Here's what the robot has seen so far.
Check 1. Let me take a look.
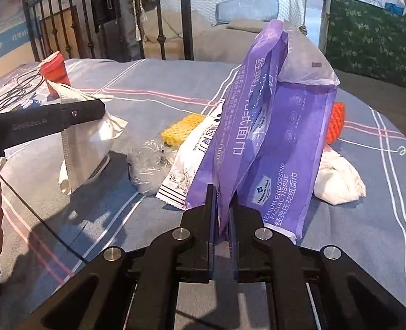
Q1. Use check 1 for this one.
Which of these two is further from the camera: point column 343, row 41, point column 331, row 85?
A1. Point column 343, row 41

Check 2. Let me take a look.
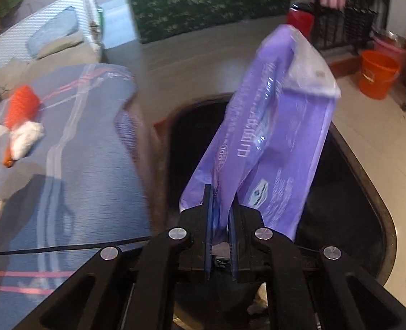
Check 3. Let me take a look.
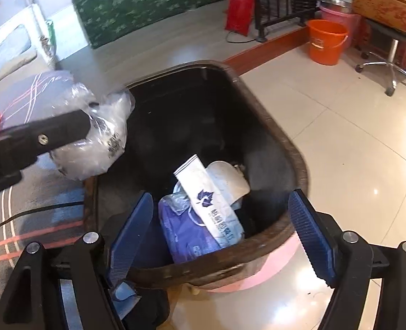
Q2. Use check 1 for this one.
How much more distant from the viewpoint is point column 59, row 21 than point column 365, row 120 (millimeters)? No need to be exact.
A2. 592 mm

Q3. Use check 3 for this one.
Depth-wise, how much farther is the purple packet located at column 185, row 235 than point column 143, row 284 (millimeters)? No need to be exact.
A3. 242 mm

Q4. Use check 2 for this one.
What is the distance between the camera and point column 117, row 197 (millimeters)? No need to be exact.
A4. 171 mm

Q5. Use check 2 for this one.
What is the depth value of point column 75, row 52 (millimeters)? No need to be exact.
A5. 1089 mm

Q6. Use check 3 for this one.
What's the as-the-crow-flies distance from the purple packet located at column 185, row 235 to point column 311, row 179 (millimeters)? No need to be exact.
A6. 619 mm

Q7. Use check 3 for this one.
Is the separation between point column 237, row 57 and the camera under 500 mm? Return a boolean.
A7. False

